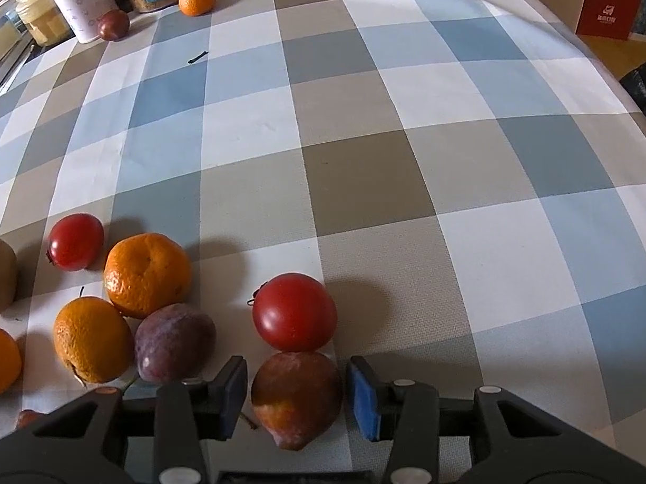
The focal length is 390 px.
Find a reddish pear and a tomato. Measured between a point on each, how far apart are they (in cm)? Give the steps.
Reddish pear: pixel (296, 398), depth ≈ 13.6 cm
Tomato: pixel (294, 311), depth ≈ 15.4 cm
Gap across the image ≈ 3.0 cm
Depth gap = 15.4 − 13.6 = 1.8 cm
Straight-line distance = √(gap across the image² + depth gap²) = √(3.0² + 1.8²) = 3.5 cm
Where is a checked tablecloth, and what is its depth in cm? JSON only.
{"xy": [340, 146], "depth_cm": 22.3}
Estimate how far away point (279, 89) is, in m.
0.254
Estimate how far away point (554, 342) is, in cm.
15.5
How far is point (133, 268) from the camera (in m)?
0.170
